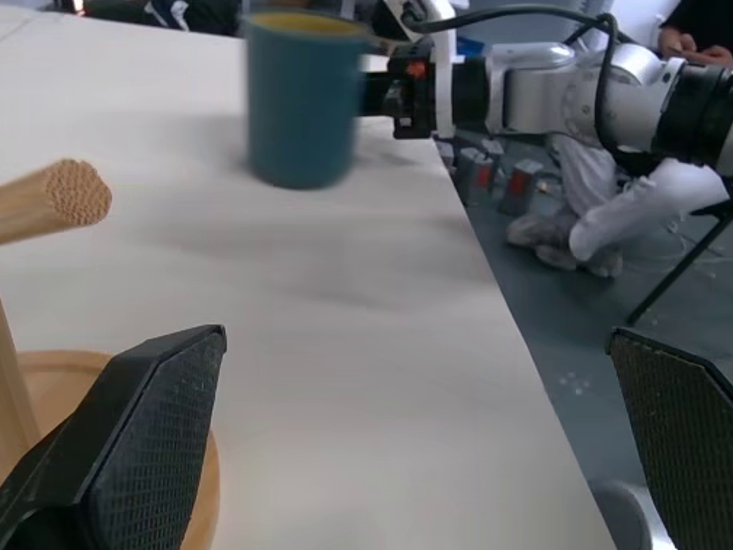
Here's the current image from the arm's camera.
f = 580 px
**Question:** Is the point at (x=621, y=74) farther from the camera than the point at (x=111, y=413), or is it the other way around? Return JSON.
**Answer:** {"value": "point at (x=621, y=74)"}

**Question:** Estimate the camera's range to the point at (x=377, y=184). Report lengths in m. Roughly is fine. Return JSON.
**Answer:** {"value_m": 0.42}

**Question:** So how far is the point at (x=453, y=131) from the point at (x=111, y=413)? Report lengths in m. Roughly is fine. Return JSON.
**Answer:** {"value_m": 0.39}

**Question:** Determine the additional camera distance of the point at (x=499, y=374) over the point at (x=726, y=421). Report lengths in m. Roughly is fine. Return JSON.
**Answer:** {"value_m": 0.21}

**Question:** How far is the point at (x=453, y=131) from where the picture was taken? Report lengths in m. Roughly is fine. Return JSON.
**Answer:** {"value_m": 0.42}

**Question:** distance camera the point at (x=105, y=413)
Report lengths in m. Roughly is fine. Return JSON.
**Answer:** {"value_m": 0.07}

